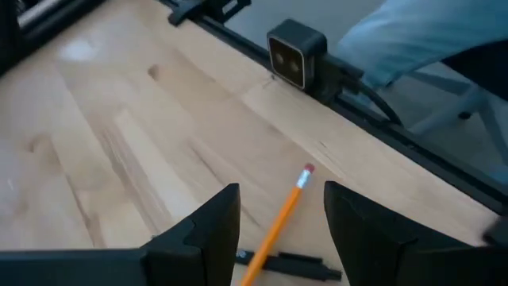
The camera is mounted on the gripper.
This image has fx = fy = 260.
my fingertips and the black pen at (290,260), less than 0.2 m apart? Answer in JSON.
=> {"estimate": true}
In this picture, how far from the camera is the orange pencil at (277,222)? I need it in meters. Answer in JSON.
=> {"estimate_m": 0.181}
vertical offset of the orange pencil at (277,222) from the tool axis in the gripper frame? I need it in meters. Answer in JSON. Positive means down.
=> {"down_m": 0.057}
